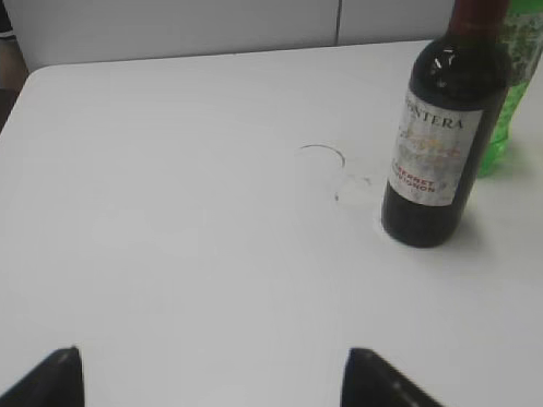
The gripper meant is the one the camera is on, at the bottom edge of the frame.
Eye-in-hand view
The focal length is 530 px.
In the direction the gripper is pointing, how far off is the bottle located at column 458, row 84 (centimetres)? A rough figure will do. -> 24 cm
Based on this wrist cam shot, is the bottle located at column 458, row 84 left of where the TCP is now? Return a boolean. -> False
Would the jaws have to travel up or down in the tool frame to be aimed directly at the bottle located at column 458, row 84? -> Up
